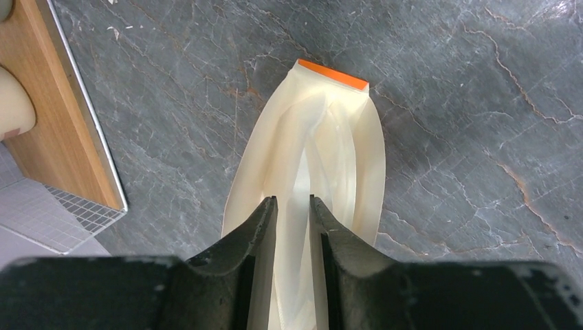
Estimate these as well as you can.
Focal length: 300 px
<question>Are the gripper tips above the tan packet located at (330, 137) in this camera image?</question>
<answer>No.</answer>
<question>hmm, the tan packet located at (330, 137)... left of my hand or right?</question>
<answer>Right, judging by the image.</answer>
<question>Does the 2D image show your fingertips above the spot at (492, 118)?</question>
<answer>No.</answer>
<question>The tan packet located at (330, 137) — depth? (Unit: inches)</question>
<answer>Somewhere near 7.3 inches.</answer>
